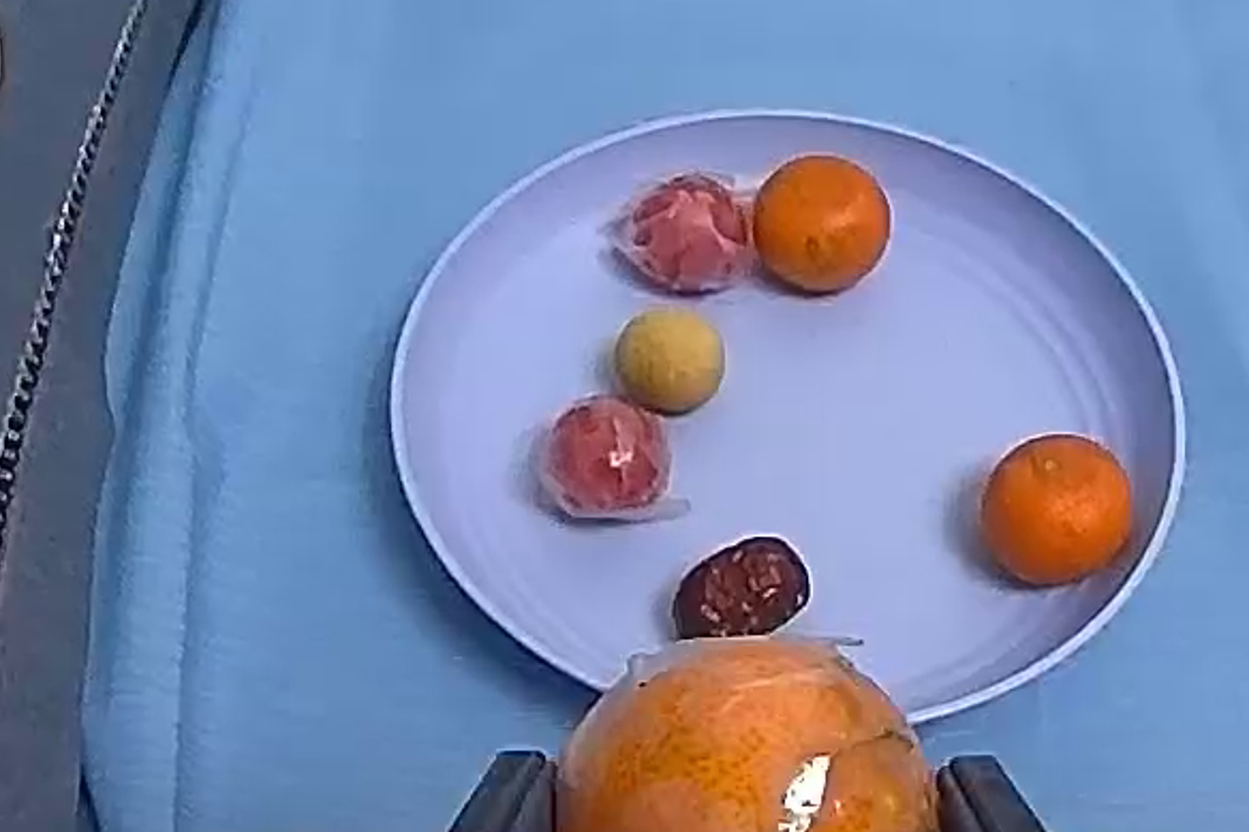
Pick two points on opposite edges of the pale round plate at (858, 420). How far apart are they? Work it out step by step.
Physical size ≈ 20.1 cm
Edge pixels: (392, 370), (1181, 449)
Size in the image = √((1181 - 392)² + (449 - 370)²) = 793 px
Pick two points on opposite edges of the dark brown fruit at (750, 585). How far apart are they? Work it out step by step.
Physical size ≈ 3.1 cm
Edge pixels: (677, 589), (810, 583)
Size in the image = √((810 - 677)² + (589 - 583)²) = 133 px
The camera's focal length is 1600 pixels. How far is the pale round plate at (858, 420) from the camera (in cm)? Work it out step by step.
Depth = focal length · physical size / size in the image = 1600 · 20.1 / 793 = 40.6 cm
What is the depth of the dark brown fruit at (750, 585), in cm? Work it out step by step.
Depth = focal length · physical size / size in the image = 1600 · 3.1 / 133 = 37.3 cm
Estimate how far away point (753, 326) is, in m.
0.435
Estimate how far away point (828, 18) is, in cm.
52.8
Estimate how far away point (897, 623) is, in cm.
38.0
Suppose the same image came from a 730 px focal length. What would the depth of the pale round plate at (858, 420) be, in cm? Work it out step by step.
Depth = focal length · physical size / size in the image = 730 · 20.1 / 793 = 18.5 cm
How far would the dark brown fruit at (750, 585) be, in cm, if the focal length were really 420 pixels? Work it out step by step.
Depth = focal length · physical size / size in the image = 420 · 3.1 / 133 = 9.8 cm
